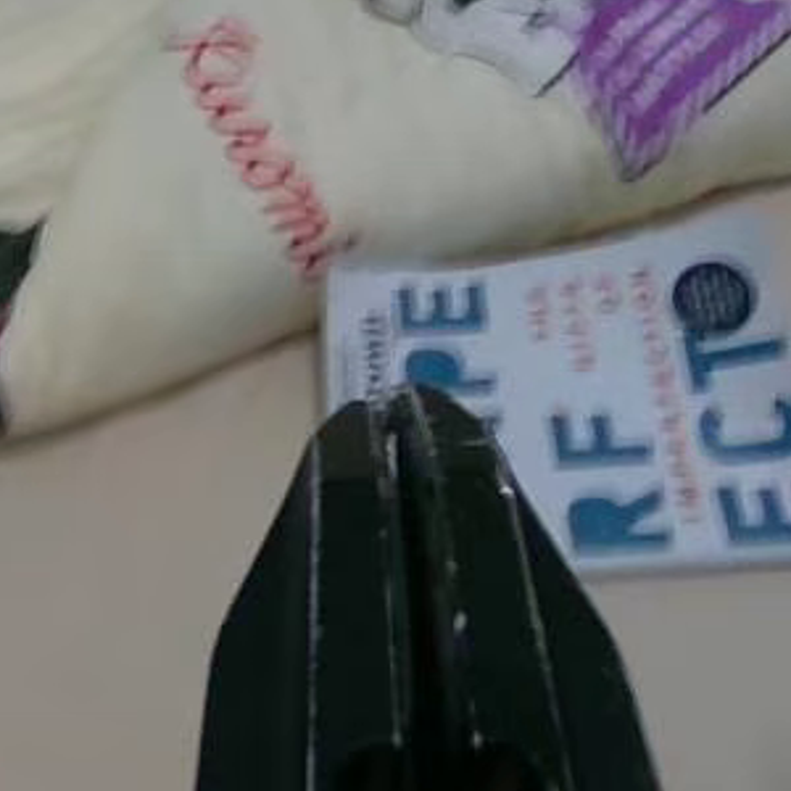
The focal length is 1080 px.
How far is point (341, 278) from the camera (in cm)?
49.7
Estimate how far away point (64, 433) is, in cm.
50.2
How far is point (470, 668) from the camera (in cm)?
7.0
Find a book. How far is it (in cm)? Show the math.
Pixel: (623, 407)
Edge pixels: (548, 255), (599, 572)
Apparent size = sqrt((599 - 548)^2 + (572 - 255)^2) = 321 px
Physical size: about 14.5 cm
Depth = focal length * physical size / apparent size = 1080 * 14.5 / 321 = 48.8 cm
